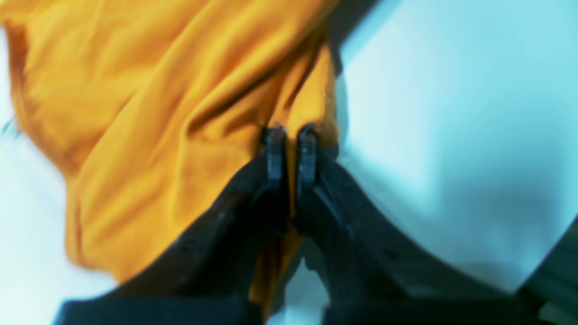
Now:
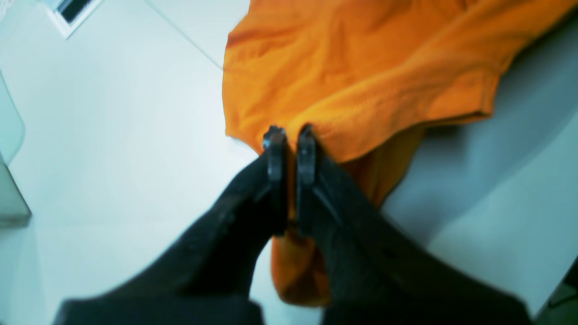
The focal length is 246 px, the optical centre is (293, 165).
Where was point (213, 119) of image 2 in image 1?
out of view
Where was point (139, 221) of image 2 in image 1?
out of view
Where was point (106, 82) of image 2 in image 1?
out of view
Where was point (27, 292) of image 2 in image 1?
out of view
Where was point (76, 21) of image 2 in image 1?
out of view
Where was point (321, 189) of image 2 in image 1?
on the gripper
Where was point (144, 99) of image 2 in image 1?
out of view
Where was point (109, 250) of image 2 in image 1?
out of view
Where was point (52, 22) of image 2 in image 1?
out of view
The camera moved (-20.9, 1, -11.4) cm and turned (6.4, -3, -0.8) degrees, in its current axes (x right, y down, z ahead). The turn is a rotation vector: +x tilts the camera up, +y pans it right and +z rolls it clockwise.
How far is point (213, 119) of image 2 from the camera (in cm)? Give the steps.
Same point in image 1: out of view, so can't triangulate
Depth by eye: about 29.5 cm
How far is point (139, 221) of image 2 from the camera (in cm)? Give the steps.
Same point in image 1: out of view, so can't triangulate
Depth by eye: about 29.3 cm
